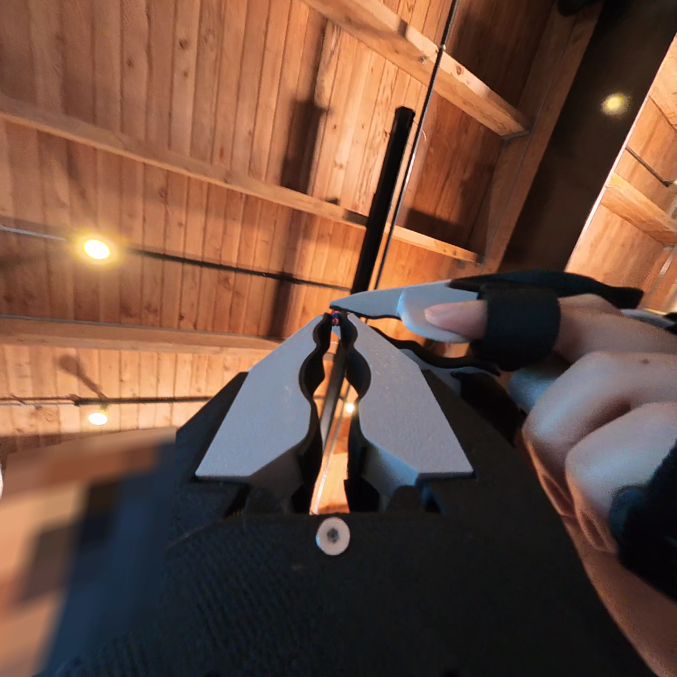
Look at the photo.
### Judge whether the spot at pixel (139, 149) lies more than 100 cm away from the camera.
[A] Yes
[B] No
[A] Yes

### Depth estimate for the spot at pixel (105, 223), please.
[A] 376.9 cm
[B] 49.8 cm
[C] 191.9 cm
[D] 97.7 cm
[C] 191.9 cm

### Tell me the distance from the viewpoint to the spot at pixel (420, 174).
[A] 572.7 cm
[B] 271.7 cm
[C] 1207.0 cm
[B] 271.7 cm

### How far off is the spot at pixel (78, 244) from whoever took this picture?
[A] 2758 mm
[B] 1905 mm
[B] 1905 mm

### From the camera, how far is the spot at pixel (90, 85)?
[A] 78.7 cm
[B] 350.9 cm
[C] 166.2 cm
[C] 166.2 cm

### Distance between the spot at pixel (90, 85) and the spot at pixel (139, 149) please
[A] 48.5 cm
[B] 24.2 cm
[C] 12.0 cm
[A] 48.5 cm

